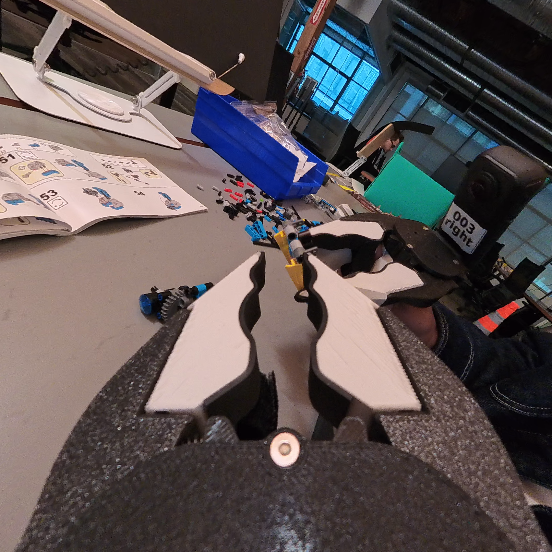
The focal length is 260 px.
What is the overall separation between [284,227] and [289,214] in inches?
14.42

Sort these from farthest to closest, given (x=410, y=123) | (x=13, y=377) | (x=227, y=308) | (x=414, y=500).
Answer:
1. (x=410, y=123)
2. (x=13, y=377)
3. (x=227, y=308)
4. (x=414, y=500)

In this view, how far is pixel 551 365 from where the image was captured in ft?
0.869

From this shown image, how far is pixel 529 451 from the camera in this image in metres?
0.234

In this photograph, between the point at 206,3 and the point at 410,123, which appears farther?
the point at 410,123

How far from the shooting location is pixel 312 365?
0.073 metres

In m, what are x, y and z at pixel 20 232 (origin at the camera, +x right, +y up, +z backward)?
(-0.182, 0.031, -0.198)

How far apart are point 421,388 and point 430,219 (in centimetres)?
146.2

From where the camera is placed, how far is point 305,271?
128mm

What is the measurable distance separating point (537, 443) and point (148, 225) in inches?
17.57

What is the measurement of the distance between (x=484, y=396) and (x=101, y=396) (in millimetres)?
375

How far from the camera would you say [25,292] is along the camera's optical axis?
0.587 ft

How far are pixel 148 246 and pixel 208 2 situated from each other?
392 mm

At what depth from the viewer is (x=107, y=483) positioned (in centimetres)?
5.1

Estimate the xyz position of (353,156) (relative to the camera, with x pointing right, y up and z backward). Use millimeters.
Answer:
(990, 1495, -3273)

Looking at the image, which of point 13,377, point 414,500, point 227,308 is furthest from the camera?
point 13,377

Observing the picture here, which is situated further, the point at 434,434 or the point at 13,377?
the point at 13,377

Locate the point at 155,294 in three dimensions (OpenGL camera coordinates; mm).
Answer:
(-93, -14, -208)

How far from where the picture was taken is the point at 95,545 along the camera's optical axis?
0.041m

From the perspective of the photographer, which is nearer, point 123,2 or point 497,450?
point 497,450

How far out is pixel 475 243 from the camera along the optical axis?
20.8cm

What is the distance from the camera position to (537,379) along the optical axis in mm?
260

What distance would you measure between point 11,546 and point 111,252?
189mm
